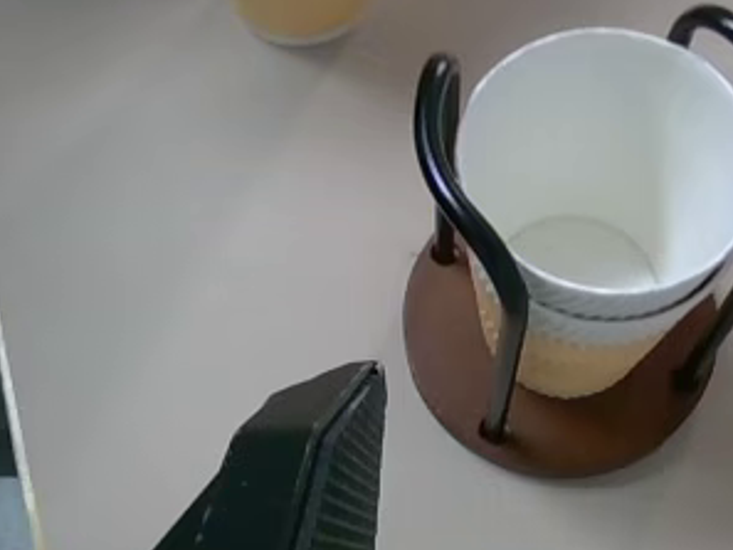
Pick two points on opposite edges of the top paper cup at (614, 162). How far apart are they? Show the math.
Physical size ~ 7.3 cm
Edges: (538, 41), (694, 289)
Apparent size = sqrt((694 - 538)**2 + (289 - 41)**2) = 293 px
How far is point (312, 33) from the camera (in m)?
0.359
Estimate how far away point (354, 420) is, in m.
0.085
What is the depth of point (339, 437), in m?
0.079
